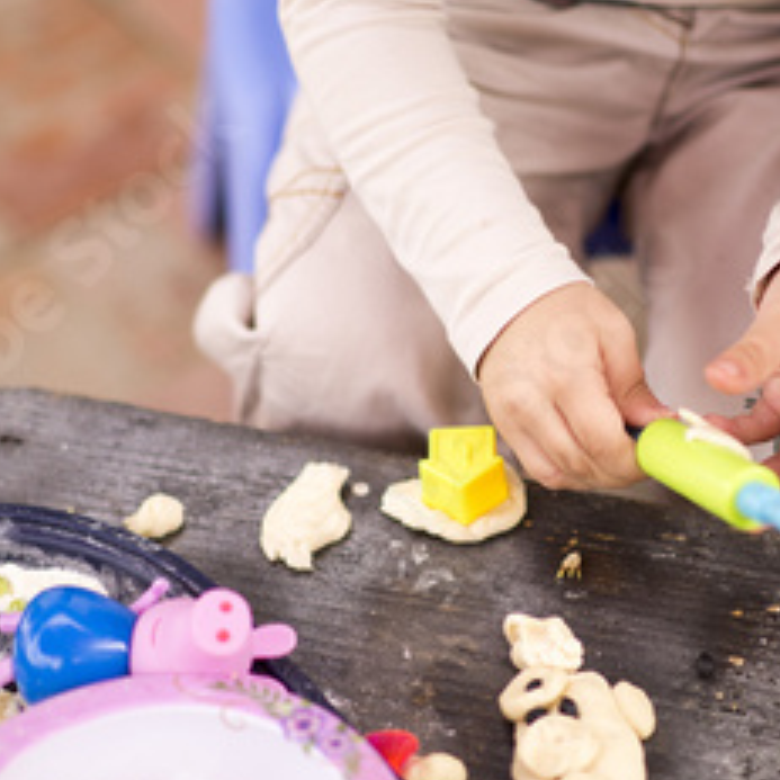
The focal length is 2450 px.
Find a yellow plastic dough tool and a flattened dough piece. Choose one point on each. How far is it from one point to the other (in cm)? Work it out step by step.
Yellow plastic dough tool: pixel (717, 477), depth ≈ 85.0 cm
Flattened dough piece: pixel (447, 525), depth ≈ 92.2 cm
Offset across the image ≈ 9.8 cm
Depth offset = 92.2 − 85.0 = 7.2 cm
Distance = √(offset across the image² + depth offset²) = √(9.8² + 7.2²) = 12.2 cm
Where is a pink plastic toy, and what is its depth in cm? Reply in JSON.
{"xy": [123, 639], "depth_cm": 84.8}
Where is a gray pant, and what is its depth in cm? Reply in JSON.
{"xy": [683, 227], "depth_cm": 107.6}
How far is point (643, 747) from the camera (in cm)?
85.8
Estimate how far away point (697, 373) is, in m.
1.039
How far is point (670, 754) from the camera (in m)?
0.856
